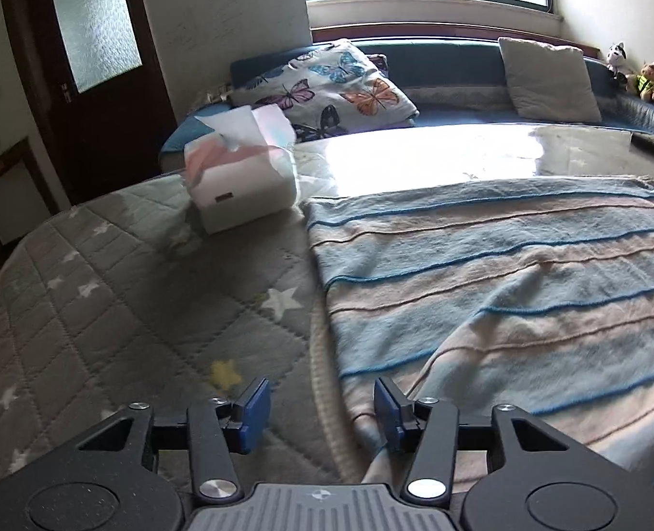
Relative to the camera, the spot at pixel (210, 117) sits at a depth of 0.30 m.
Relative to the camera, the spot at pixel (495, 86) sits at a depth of 1.58 m.
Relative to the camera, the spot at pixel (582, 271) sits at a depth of 0.21 m.
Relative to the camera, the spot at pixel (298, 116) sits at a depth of 1.26 m.
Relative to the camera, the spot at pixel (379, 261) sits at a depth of 0.24 m.
